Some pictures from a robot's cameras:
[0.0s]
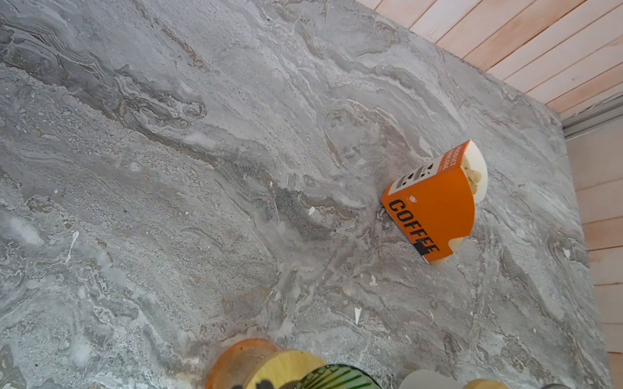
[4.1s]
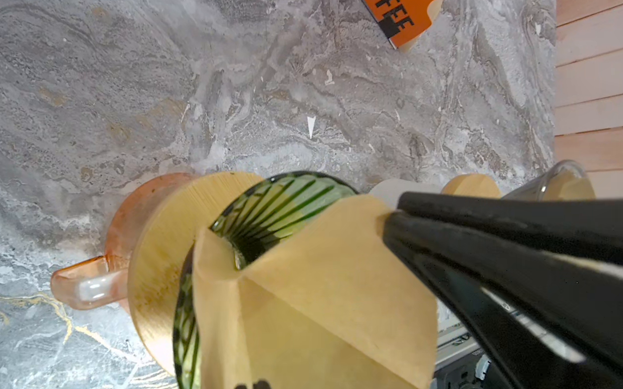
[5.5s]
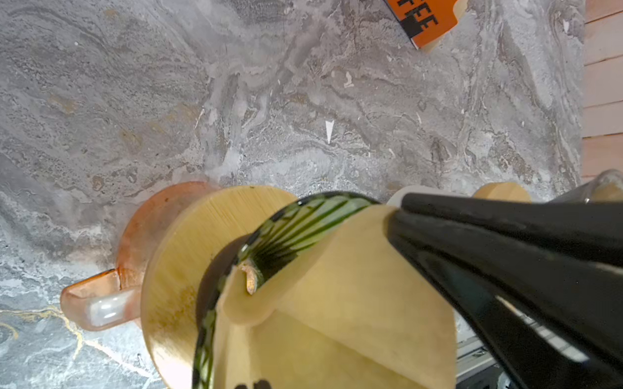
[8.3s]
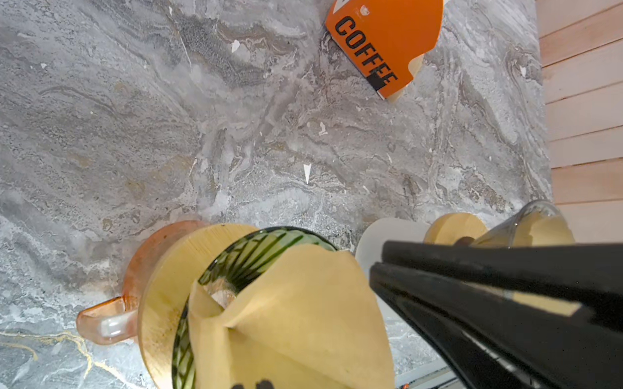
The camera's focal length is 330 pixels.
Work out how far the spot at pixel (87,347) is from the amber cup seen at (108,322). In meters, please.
approximately 0.082 meters
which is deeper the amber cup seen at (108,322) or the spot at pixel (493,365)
the amber cup seen at (108,322)
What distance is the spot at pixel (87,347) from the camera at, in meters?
approximately 0.212 meters
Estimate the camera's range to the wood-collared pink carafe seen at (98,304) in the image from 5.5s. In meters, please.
approximately 0.127 meters
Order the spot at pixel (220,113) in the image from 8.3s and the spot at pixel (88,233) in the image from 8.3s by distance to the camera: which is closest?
the spot at pixel (88,233) in the image from 8.3s
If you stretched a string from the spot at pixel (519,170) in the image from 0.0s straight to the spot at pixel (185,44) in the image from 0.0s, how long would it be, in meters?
approximately 0.639 meters
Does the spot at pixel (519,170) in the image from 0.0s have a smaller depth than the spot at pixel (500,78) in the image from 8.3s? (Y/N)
N
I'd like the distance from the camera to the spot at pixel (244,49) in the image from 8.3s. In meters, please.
approximately 0.317 meters
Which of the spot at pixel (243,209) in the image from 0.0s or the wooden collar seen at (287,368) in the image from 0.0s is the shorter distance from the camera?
the wooden collar seen at (287,368) in the image from 0.0s
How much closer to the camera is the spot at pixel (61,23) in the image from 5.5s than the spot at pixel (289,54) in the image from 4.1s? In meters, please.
0.124 meters
